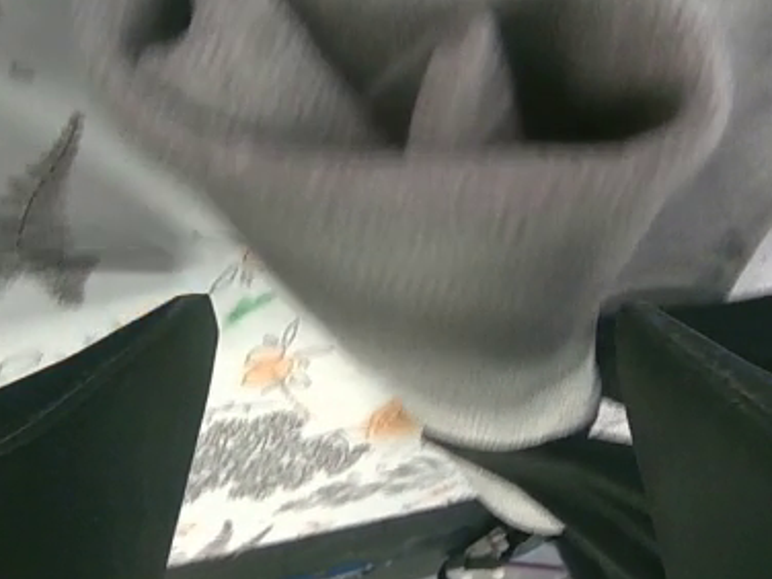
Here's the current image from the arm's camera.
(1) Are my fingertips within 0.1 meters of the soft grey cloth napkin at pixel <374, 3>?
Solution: yes
